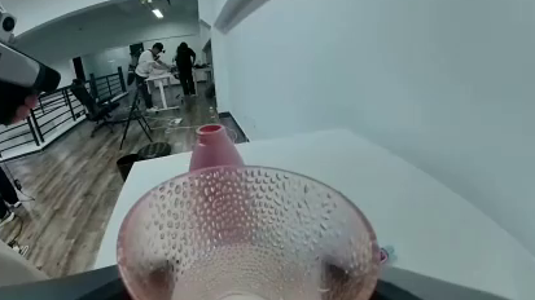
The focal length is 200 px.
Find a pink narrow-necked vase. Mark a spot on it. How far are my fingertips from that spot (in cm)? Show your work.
Where the fingertips would meet: pixel (234, 255), depth ≈ 10.7 cm
Pink narrow-necked vase: pixel (214, 146), depth ≈ 17.4 cm
Forward = object depth − fingertip depth = 17.4 − 10.7 = 6.7 cm
Right of the fingertips ≈ -2.2 cm
Down from the fingertips ≈ -6.8 cm
Straight-line distance = √(forward² + right² + down²) = √(6.7² + (-2.2)² + (-6.8)²) = 9.8 cm
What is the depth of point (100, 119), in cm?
300.0
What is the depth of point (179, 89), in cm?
502.5
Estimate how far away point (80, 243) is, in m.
1.105
